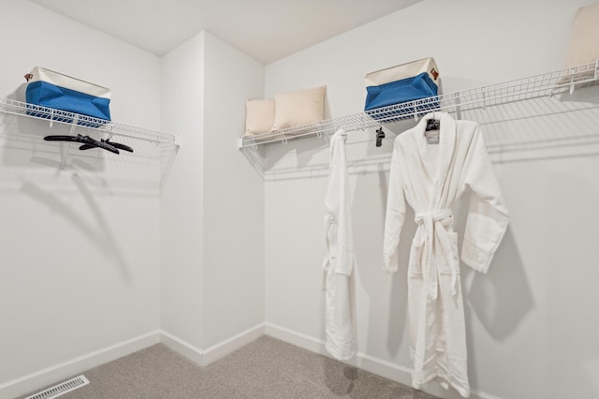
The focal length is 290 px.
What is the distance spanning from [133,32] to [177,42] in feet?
1.01

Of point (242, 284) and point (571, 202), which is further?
point (242, 284)

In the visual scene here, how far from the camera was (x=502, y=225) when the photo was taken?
142 centimetres

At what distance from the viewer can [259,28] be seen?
219cm

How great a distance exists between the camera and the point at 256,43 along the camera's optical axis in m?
2.39

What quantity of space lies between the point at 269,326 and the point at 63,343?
1.46 m

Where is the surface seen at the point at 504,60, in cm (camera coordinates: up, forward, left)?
(78, 163, -115)

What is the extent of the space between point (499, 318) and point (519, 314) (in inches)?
4.0

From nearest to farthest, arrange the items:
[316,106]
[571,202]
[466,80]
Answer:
[571,202] < [466,80] < [316,106]

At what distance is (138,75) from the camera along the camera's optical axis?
240 cm

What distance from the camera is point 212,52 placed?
7.41 ft

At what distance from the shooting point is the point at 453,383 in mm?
1436

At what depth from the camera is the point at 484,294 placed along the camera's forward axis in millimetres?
1652

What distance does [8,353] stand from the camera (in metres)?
1.72

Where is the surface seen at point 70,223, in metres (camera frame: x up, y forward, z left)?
(-0.16, 2.00, 1.57)

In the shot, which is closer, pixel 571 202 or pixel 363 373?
pixel 571 202

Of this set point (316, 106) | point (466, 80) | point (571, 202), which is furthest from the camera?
point (316, 106)

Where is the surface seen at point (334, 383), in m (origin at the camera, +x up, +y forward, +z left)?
(-1.19, 1.88, -0.23)

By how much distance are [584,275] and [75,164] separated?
307cm

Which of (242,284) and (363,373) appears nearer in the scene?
(363,373)

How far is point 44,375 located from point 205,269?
1.13m

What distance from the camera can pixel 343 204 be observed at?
1684mm

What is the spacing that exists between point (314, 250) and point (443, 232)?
1.10 metres
